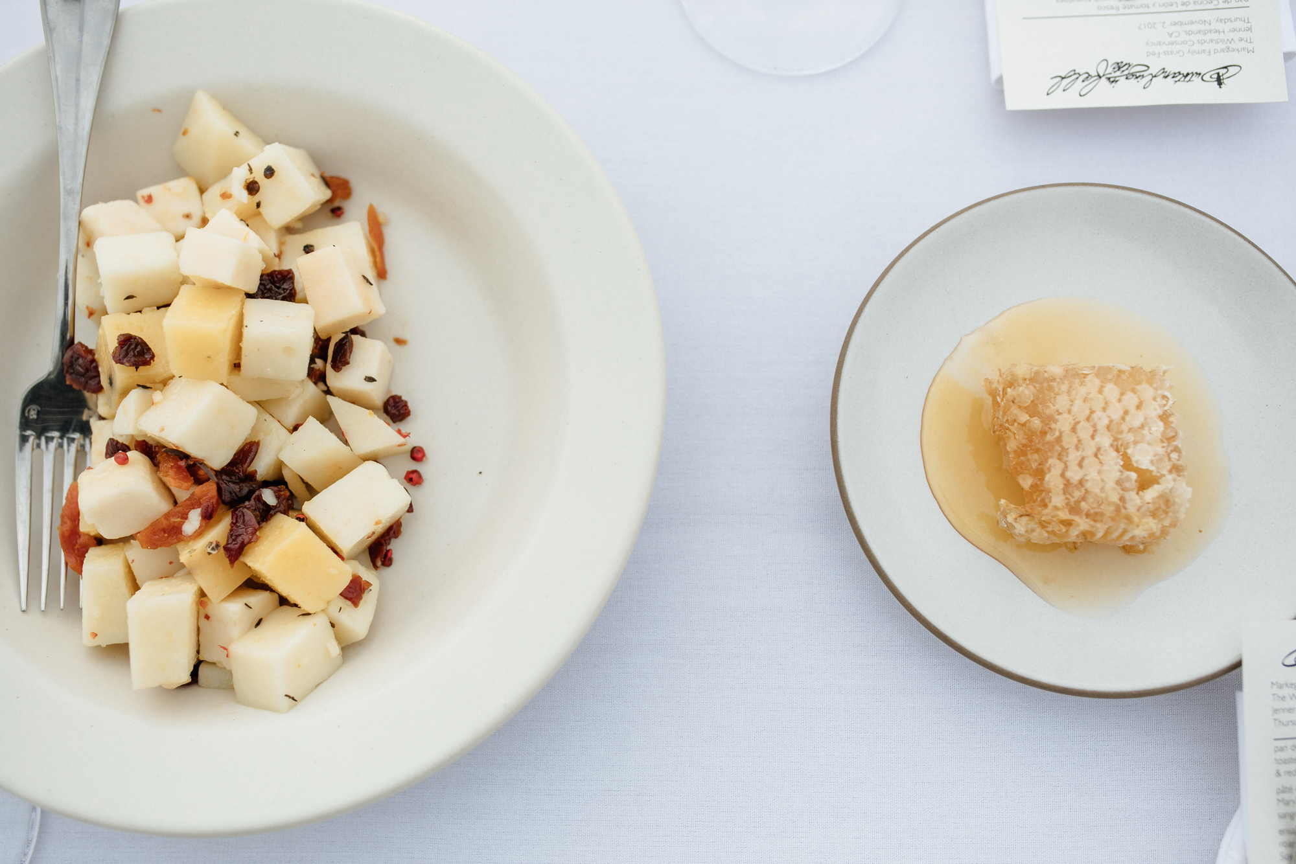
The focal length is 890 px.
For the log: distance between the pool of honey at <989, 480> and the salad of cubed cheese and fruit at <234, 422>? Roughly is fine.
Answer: about 246mm
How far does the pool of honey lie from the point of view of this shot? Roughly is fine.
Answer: about 305mm
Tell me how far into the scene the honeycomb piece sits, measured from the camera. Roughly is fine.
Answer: about 280mm
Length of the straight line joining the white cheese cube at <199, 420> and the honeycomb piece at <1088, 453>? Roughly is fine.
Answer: about 272mm
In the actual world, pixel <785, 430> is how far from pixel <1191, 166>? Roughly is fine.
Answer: about 179mm
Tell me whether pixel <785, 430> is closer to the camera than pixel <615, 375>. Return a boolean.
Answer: false
